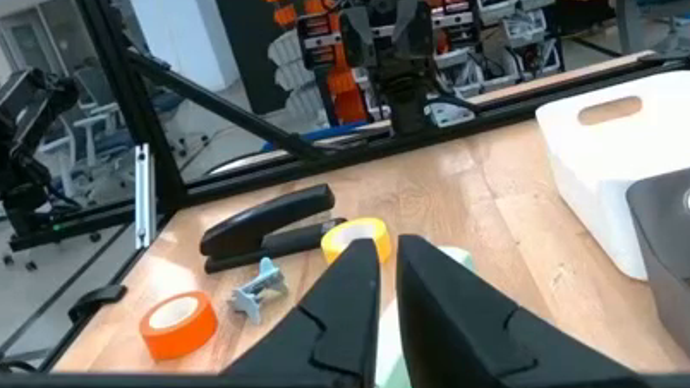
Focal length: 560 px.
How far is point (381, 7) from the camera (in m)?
0.568
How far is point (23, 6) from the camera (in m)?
4.668
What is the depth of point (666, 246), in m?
0.340
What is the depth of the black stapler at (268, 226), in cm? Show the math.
Real size ≈ 5.4 cm
Endpoints: (262, 205), (278, 256)
Size in the image = √((278 - 262)² + (256 - 205)²) = 53 px
Distance = focal length · real size / size in the image = 560 · 5.4 / 53 = 57.1 cm
